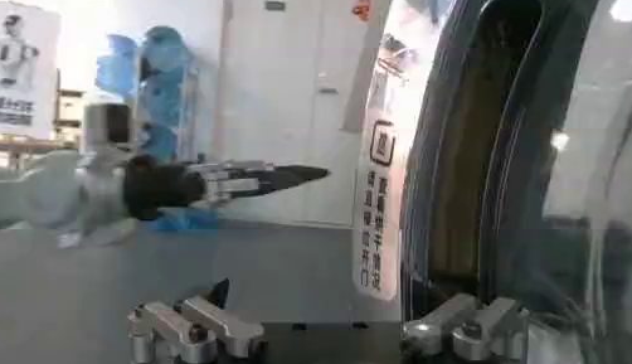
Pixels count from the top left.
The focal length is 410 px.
Which is the closer of the two, the surface at (121, 190) or the surface at (144, 107)?
Answer: surface at (121, 190)
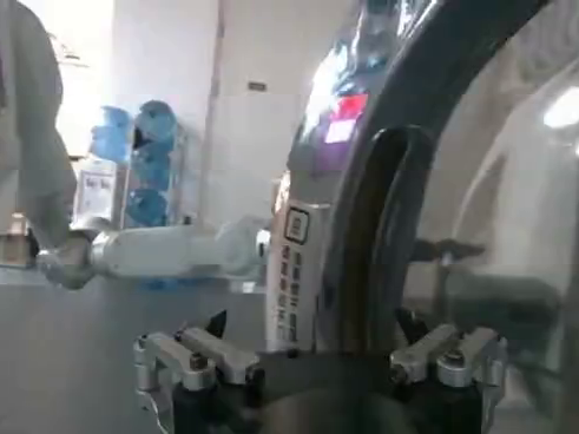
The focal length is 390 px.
Which is the closer of the two, the surface at (109, 118) or the surface at (10, 136)?
Answer: surface at (10, 136)
